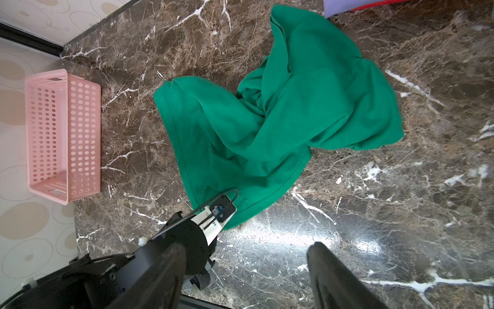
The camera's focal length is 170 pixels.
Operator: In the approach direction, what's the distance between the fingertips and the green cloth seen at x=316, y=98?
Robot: 180mm
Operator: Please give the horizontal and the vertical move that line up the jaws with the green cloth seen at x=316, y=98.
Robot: Right 94mm / up 46mm
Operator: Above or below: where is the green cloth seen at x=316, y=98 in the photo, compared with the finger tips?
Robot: Above
